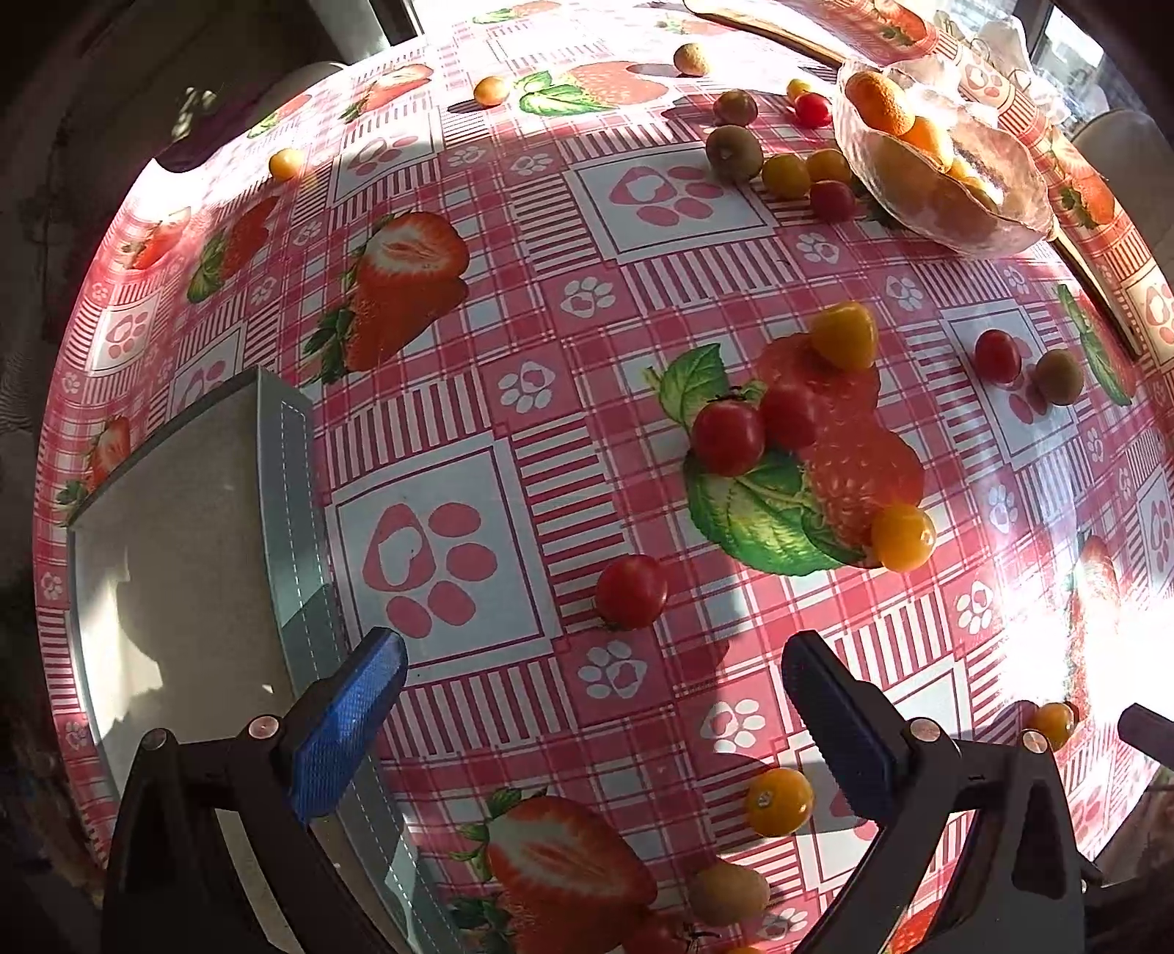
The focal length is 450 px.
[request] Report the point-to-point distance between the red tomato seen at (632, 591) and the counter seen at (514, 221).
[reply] 15.8 cm.
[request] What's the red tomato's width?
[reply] 2.0 cm.
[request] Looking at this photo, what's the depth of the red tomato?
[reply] 11.8 cm.
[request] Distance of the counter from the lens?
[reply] 16.6 cm.
